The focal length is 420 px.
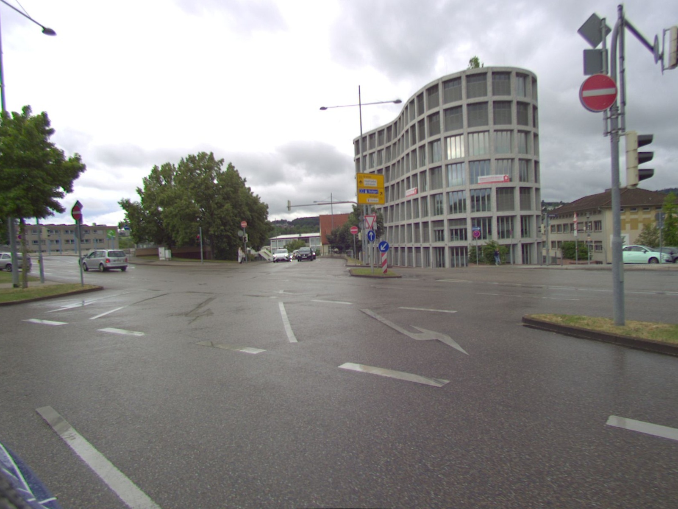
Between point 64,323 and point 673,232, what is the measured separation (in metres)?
67.0

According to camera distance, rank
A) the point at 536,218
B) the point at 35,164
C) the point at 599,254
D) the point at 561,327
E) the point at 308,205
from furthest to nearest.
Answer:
the point at 599,254, the point at 536,218, the point at 308,205, the point at 35,164, the point at 561,327

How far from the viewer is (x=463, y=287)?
15.3 m

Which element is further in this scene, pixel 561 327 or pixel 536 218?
pixel 536 218

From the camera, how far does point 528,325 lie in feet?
24.9

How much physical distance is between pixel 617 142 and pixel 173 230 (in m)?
46.1

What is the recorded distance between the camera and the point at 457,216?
55.8 m

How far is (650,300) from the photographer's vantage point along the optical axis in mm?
10704

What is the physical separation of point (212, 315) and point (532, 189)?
54.8 m

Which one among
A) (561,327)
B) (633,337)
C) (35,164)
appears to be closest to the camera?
(633,337)

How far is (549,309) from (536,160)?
53693mm

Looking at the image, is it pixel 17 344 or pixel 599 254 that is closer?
pixel 17 344

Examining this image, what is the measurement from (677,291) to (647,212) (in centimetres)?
6875

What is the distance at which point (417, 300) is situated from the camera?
12.1 m

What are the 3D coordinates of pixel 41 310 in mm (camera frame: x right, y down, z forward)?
(-8367, 1524, 12095)

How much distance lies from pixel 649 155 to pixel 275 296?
10636 mm

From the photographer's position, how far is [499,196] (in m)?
54.5

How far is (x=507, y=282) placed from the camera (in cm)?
1672

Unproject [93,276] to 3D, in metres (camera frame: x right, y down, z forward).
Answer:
(-16.46, 1.44, 28.81)

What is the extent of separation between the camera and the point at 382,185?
24283 millimetres

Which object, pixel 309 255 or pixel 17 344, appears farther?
pixel 309 255

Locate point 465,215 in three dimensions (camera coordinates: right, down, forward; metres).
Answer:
(16.65, -4.93, 55.14)

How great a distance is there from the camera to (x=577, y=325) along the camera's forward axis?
22.9 ft
